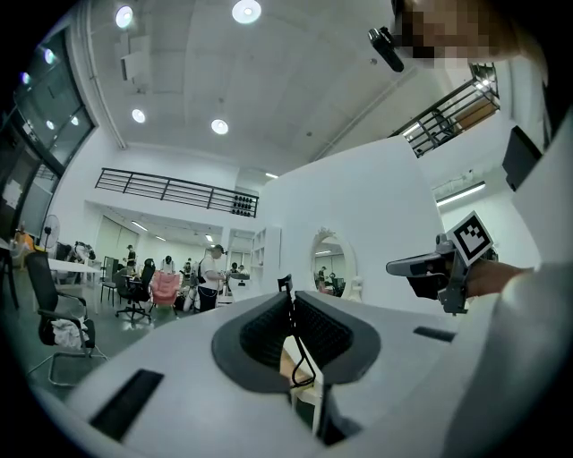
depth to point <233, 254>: 205.5 inches
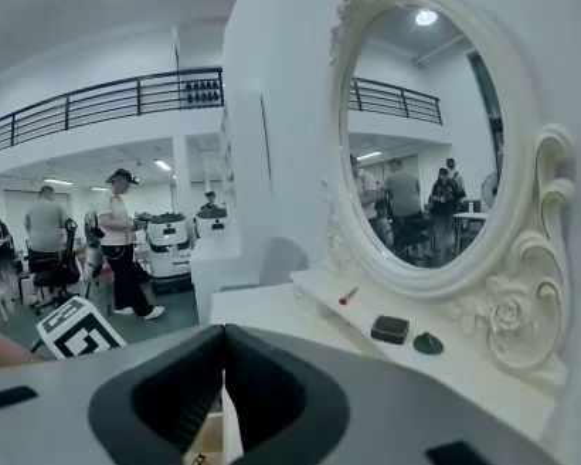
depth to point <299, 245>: 43.0 inches
